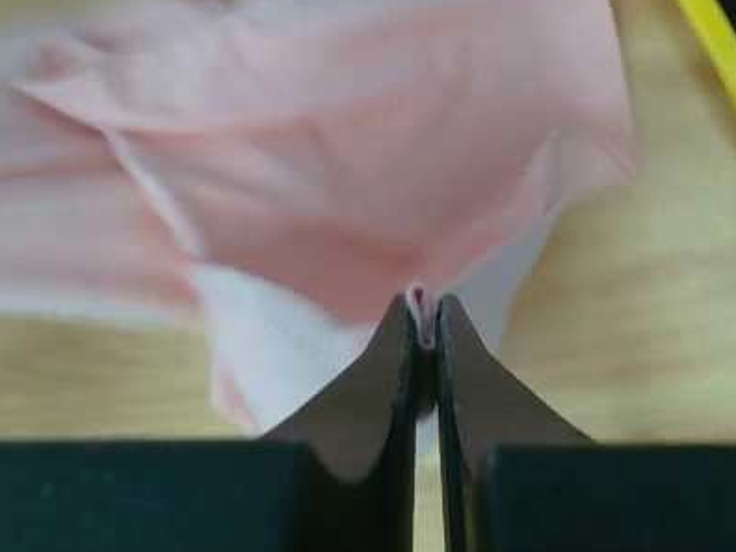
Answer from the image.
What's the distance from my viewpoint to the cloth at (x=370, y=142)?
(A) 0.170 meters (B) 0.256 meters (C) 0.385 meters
(C)
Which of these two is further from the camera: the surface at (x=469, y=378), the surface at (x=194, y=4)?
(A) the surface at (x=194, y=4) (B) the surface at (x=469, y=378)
(A)
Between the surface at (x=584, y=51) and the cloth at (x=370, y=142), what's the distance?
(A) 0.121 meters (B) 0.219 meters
(A)
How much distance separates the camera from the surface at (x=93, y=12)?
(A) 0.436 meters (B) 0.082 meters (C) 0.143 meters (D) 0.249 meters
(A)
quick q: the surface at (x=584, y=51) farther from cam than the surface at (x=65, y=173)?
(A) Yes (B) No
(B)
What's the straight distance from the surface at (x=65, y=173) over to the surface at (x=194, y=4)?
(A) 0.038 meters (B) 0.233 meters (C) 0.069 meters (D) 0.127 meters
(D)
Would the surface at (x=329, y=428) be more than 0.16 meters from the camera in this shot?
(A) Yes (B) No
(B)
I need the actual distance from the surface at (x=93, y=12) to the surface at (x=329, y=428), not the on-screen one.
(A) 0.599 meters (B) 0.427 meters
(B)
